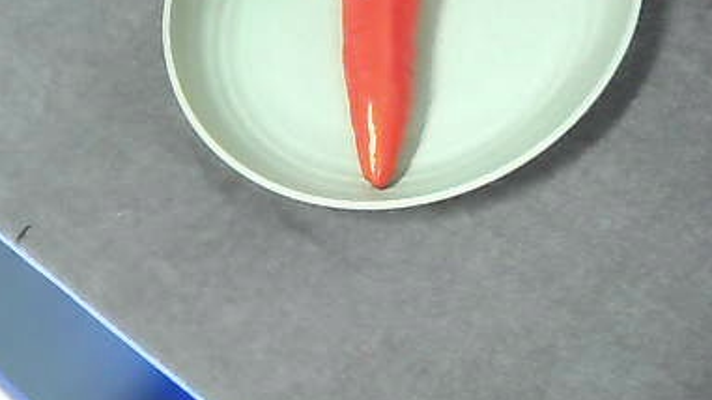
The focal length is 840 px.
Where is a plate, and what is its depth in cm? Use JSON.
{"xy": [514, 21], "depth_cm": 35.6}
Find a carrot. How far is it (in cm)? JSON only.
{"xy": [380, 14], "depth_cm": 34.1}
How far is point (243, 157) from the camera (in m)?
0.357
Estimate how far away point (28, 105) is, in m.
0.413
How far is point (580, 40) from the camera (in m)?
0.341
